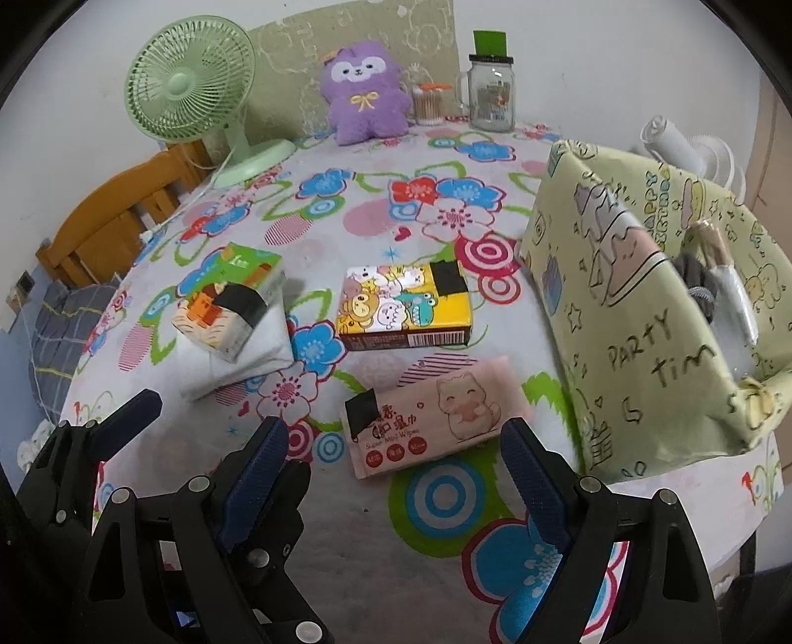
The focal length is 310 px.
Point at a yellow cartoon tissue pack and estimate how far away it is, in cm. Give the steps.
Pixel: (391, 307)
Edge pixels: (339, 308), (470, 302)
Span in the image = √((470 − 339)² + (308 − 302)²) = 131 px
Physical span ≈ 7.3 cm
Depth = focal length × physical span ÷ span in the image = 310 × 7.3 ÷ 131 = 17.3 cm
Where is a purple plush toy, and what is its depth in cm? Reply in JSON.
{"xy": [361, 90], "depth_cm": 36.1}
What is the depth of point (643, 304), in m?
0.074
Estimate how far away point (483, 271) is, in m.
0.208
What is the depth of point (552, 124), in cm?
48.0
